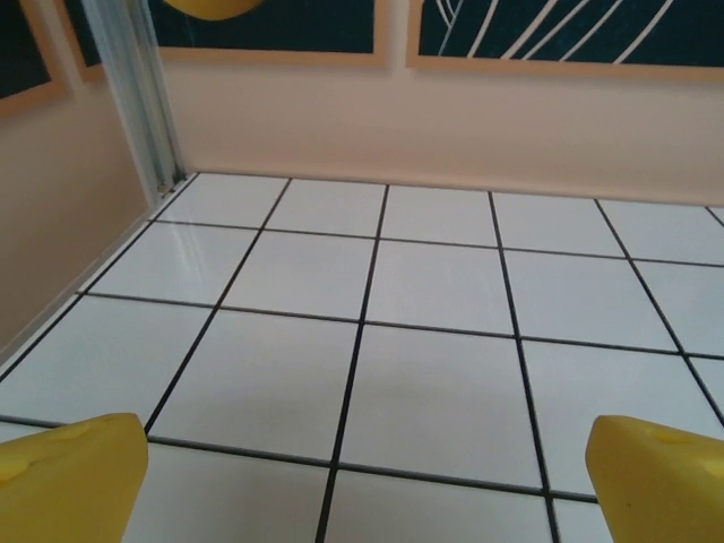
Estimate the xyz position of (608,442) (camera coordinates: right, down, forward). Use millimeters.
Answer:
(49, 33, 88)

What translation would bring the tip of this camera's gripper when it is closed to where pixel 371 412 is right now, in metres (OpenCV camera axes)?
(0.005, 0.040, 0.145)

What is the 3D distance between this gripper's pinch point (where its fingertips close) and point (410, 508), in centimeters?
12.8

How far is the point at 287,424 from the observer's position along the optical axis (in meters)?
0.23

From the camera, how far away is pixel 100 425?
0.271ft

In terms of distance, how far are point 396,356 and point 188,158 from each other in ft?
1.20

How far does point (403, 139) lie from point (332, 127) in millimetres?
75

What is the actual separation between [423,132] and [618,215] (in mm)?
198

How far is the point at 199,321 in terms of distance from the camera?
29.3 cm

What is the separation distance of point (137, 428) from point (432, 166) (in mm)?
425

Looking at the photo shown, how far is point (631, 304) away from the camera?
0.31m

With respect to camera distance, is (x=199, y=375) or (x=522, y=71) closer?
(x=199, y=375)

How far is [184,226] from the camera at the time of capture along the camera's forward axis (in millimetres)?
387

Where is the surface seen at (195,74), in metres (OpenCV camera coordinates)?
(-0.167, -0.203, 0.450)

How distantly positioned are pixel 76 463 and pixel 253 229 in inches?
12.68

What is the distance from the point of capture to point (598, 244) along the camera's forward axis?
1.199ft

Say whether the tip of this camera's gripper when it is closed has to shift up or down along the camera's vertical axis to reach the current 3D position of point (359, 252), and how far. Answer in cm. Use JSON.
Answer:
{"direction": "up", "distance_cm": 5.1}

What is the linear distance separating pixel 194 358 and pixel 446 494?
16.2 centimetres

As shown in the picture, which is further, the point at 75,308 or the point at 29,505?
the point at 75,308

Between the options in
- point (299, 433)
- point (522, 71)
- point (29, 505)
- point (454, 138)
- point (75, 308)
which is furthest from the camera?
point (454, 138)

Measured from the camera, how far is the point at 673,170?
0.43 metres

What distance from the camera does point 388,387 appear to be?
25.2 centimetres

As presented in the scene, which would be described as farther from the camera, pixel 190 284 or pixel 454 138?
pixel 454 138

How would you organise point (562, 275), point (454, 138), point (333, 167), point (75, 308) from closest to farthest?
1. point (75, 308)
2. point (562, 275)
3. point (454, 138)
4. point (333, 167)

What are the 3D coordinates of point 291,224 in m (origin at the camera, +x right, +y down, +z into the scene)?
(-0.059, -0.043, 0.389)

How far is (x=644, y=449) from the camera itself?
0.08 metres

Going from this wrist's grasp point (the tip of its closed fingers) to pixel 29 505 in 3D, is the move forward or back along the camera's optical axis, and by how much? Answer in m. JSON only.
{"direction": "back", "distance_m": 0.031}
